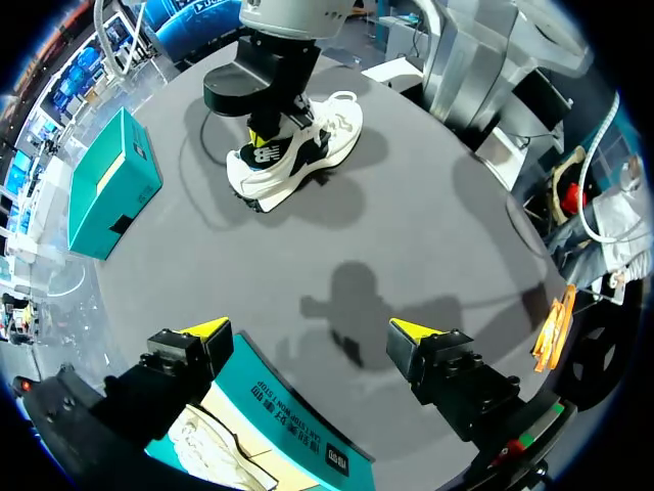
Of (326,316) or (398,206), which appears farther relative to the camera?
(398,206)

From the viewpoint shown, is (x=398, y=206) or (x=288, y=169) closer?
(x=288, y=169)

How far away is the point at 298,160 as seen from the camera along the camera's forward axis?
32.6cm

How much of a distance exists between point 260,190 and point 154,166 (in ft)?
1.26

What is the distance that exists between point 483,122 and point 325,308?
0.87 metres

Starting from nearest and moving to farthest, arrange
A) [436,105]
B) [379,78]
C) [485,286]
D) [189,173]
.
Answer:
[485,286] < [189,173] < [436,105] < [379,78]

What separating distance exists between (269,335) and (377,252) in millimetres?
223

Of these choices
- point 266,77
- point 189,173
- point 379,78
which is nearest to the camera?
point 266,77

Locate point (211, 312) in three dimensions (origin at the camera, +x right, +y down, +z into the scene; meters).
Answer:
(-0.196, 0.121, 0.339)

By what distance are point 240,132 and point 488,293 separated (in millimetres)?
627

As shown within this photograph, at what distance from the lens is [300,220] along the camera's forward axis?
368 mm

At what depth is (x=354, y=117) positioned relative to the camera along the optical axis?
1.172ft

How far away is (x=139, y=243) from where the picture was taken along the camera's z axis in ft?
1.25

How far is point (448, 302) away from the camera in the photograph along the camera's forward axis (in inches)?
12.47

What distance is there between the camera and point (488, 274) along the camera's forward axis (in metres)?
0.32

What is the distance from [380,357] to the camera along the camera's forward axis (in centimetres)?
30.5

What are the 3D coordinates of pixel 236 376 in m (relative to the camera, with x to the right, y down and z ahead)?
(-0.107, 0.168, 0.224)

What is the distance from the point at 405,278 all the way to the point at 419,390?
0.28 metres

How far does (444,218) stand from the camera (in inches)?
13.82

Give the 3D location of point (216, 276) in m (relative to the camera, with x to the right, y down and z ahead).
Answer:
(-0.187, 0.057, 0.354)

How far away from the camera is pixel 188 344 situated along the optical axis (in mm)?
62

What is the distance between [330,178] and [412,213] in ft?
0.53

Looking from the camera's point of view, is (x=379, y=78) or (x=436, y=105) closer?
(x=436, y=105)
